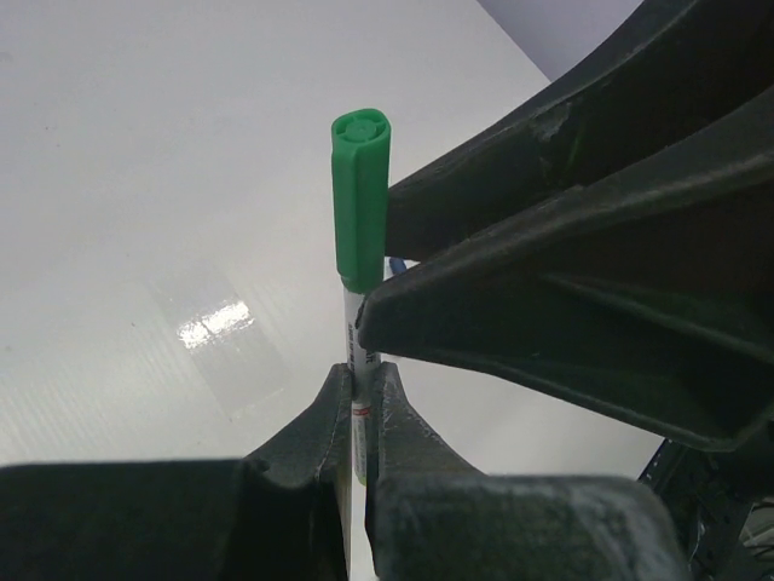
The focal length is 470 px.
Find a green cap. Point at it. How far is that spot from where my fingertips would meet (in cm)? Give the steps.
Where the fingertips would meet: at (367, 374), depth ≈ 14.8 cm
Green cap: at (360, 132), depth ≈ 9.4 cm
Ahead = object depth - fingertip depth = 9.4 - 14.8 = -5.4 cm
Right of the fingertips ≈ 0.2 cm
Down from the fingertips ≈ -5.7 cm
Distance = √(ahead² + right² + down²) = √((-5.4)² + 0.2² + (-5.7)²) = 7.9 cm
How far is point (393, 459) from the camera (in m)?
0.079
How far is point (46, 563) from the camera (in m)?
0.030
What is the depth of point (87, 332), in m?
0.274
